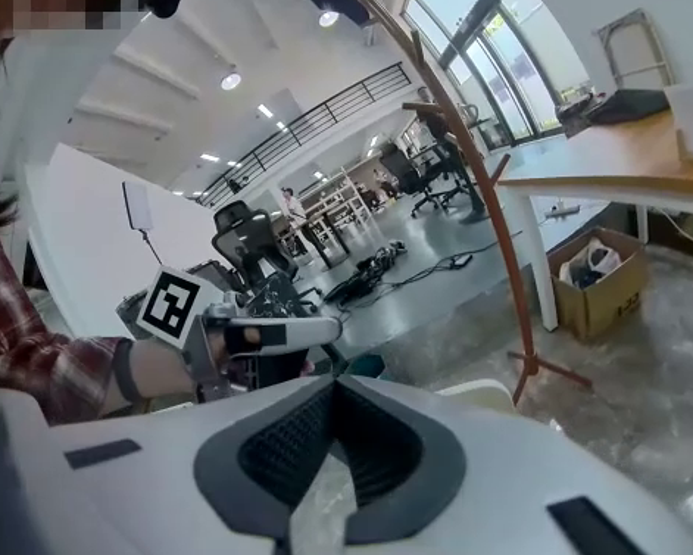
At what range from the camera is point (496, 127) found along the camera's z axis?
4106mm

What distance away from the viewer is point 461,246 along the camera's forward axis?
150.4 centimetres

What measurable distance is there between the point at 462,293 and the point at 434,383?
0.488m

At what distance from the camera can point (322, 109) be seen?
5.431 meters

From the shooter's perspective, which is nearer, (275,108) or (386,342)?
(386,342)

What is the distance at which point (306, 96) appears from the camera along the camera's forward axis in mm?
5176

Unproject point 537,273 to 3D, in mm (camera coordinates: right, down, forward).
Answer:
(812, -14, 784)

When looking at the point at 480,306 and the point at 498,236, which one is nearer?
the point at 498,236

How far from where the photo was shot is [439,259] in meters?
1.533

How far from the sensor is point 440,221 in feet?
7.508

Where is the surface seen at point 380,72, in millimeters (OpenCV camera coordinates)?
(1024, -5781, 4913)

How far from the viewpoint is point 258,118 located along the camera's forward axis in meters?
5.317

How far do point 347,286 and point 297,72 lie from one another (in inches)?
250.61

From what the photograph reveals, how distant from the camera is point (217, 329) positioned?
17.9 cm

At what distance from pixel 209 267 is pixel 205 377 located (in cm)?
304.2

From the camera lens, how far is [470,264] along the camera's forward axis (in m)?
1.242

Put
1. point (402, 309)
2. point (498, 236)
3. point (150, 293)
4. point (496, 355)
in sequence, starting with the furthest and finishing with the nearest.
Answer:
point (402, 309) → point (496, 355) → point (498, 236) → point (150, 293)

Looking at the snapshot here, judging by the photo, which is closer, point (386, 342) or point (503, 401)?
point (503, 401)

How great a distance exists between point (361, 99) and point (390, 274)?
6226 millimetres

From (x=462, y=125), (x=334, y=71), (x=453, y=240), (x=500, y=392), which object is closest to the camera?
(x=500, y=392)

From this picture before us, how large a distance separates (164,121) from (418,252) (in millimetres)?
7630

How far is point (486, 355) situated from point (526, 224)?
67.2cm

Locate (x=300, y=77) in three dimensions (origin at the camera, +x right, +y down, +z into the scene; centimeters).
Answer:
(-119.5, -547.8, 473.8)
